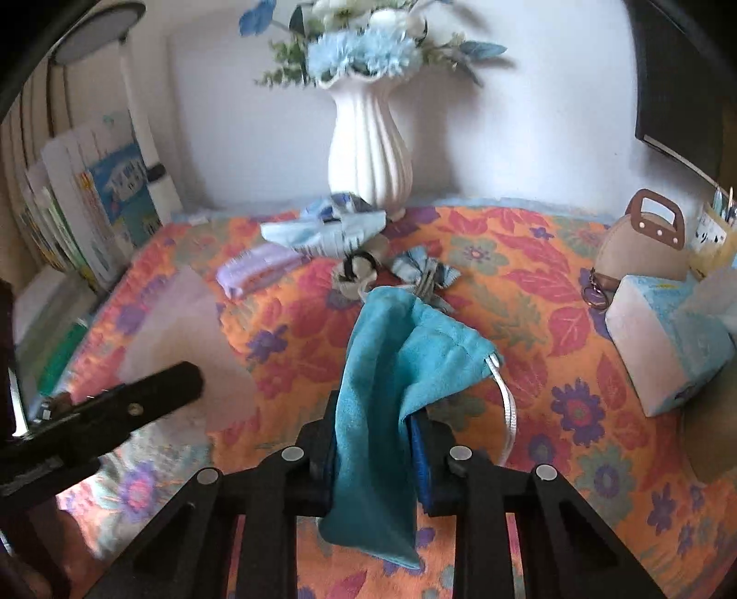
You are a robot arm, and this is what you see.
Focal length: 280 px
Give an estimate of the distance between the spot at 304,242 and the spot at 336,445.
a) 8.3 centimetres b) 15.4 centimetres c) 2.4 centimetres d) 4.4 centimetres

b)

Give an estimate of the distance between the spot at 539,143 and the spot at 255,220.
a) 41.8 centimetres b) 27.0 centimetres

a)

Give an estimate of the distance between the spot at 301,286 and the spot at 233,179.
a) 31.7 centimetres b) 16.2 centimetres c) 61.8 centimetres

a)

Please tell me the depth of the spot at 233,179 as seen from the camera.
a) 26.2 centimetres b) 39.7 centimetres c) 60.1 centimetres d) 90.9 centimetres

b)

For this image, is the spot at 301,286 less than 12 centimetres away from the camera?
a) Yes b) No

b)

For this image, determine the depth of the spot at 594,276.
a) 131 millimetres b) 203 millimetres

b)

